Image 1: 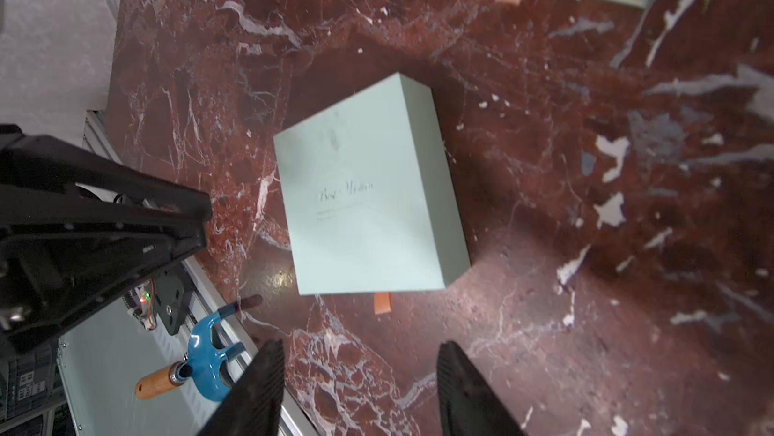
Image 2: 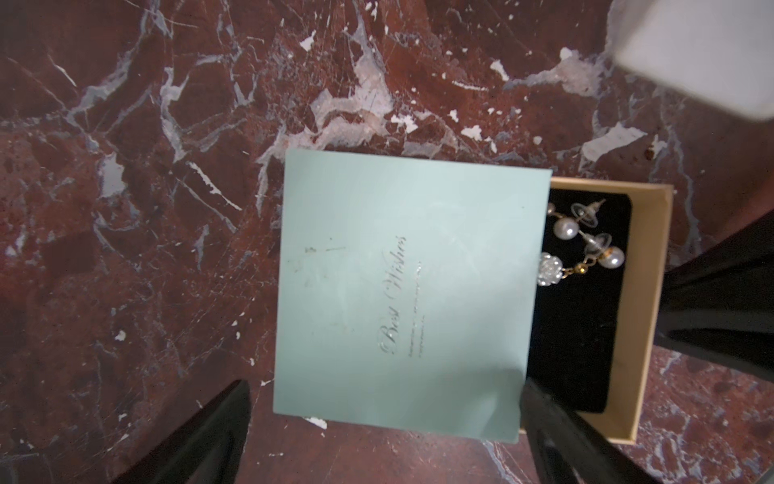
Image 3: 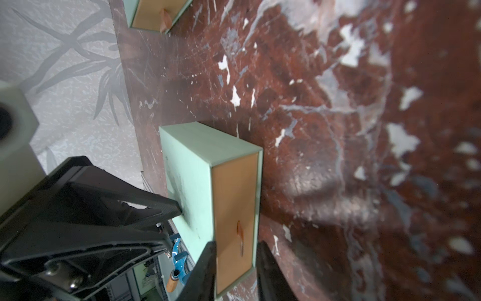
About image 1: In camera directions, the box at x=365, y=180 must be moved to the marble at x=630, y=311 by 0.10 meters right, 0.05 meters down and 0.03 meters back.
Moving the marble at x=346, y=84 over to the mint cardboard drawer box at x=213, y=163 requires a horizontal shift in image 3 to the left.
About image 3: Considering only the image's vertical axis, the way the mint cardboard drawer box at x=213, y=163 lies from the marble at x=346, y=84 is down.
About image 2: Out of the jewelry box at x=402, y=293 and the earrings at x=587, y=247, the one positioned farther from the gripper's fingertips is the earrings.
